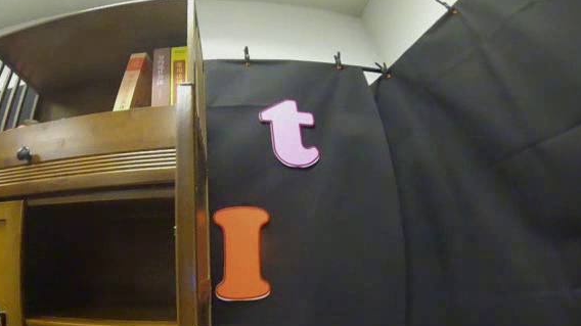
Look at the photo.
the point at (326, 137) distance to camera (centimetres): 117.3
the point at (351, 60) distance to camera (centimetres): 145.4
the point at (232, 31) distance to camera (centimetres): 205.3
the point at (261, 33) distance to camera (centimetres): 207.1
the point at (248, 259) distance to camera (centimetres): 95.1
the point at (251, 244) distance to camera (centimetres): 97.0
